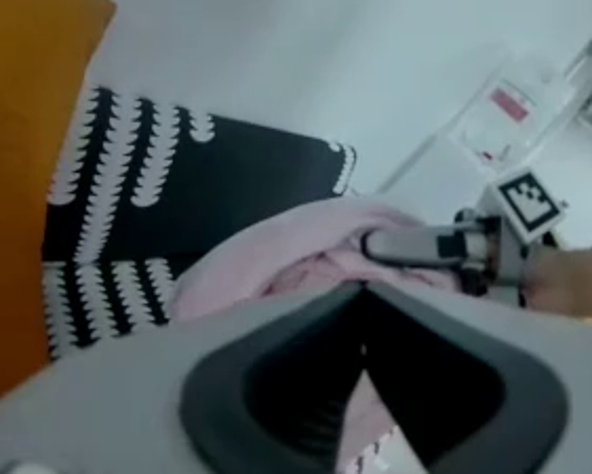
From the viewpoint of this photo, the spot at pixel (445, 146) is 49.1 in away.
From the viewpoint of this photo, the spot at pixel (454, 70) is 33.4 in away.
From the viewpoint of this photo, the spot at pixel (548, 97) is 39.6 in away.
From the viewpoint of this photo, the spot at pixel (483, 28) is 29.2 in away.
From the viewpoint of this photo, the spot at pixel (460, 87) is 37.4 in away.
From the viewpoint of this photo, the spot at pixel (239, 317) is 3.7 in away.
